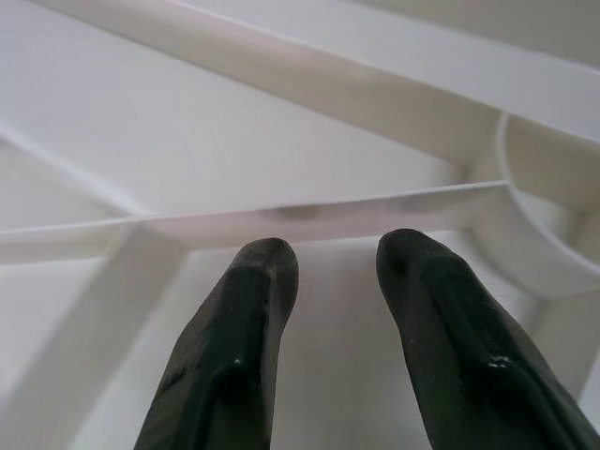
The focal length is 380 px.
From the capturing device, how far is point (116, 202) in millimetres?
149

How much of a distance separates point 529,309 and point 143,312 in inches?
4.81

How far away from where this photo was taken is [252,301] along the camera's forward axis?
0.067 meters

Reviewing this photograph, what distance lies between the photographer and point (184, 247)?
137 millimetres

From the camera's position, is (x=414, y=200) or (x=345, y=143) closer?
(x=414, y=200)

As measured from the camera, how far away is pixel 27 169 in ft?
0.562

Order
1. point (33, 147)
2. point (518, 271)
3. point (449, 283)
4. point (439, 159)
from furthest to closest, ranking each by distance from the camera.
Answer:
point (33, 147) → point (439, 159) → point (518, 271) → point (449, 283)

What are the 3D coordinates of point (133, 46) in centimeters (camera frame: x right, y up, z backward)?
(-8.3, 8.8, -18.7)

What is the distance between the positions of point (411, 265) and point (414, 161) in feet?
0.224

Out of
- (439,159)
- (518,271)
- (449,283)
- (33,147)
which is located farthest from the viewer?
(33,147)

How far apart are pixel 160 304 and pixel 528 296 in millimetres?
117

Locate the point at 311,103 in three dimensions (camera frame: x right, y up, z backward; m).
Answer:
(0.004, 0.049, -0.155)

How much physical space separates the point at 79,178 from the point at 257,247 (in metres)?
0.114

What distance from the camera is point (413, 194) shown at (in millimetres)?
106

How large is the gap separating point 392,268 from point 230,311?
0.041m

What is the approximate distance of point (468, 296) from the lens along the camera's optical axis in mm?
64

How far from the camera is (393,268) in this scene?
8.9 centimetres

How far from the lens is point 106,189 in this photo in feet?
0.505

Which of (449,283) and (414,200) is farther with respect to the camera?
(414,200)

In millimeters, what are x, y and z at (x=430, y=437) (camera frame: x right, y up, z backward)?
(24, -39, -69)

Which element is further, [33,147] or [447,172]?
[33,147]

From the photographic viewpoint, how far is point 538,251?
0.327 feet
